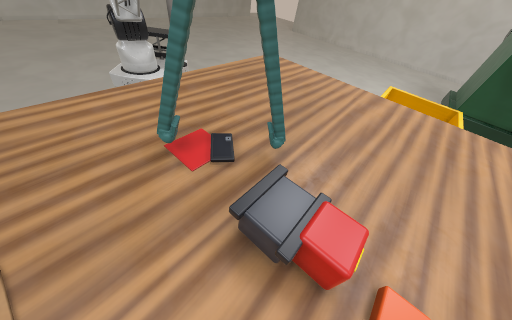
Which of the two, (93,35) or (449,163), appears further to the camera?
(93,35)

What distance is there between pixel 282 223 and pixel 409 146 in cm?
50.7

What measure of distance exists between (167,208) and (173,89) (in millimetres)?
191

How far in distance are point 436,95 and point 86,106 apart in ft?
15.173

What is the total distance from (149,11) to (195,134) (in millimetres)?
5721

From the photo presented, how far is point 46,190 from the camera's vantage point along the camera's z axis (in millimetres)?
298

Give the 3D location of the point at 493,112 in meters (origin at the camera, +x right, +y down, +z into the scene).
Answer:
(2.716, -0.543, 2.137)

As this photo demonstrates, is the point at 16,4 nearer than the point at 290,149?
No

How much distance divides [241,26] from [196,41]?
86.75 inches

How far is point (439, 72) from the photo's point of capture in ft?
13.358

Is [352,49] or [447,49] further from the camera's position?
[352,49]

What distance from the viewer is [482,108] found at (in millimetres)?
2177

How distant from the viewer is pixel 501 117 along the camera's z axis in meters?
2.116

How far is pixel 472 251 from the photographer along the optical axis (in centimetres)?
32.2

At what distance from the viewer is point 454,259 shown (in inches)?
12.10

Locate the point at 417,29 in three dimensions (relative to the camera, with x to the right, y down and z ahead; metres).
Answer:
(3.443, -2.782, 3.984)

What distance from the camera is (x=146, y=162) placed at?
0.364 meters

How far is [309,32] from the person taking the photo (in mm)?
5363

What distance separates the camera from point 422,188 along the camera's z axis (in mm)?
416

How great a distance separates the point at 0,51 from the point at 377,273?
13.443ft

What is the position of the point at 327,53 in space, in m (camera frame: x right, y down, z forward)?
(1.647, -2.453, 4.304)

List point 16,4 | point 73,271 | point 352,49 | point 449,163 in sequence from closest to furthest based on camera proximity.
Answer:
1. point 73,271
2. point 449,163
3. point 16,4
4. point 352,49

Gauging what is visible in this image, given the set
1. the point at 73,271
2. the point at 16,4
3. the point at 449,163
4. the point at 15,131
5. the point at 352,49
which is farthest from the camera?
the point at 352,49
